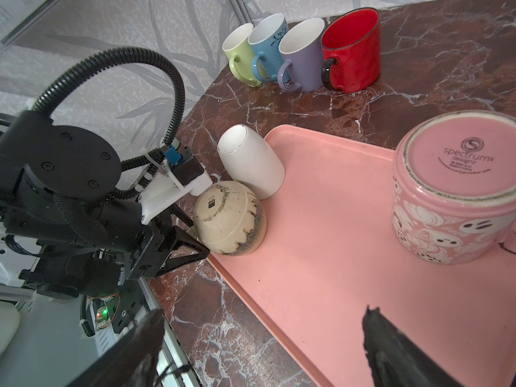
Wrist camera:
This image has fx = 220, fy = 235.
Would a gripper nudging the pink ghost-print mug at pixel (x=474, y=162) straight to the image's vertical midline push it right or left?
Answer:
left
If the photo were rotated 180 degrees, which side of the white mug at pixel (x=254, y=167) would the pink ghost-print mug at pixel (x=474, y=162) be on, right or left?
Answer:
left
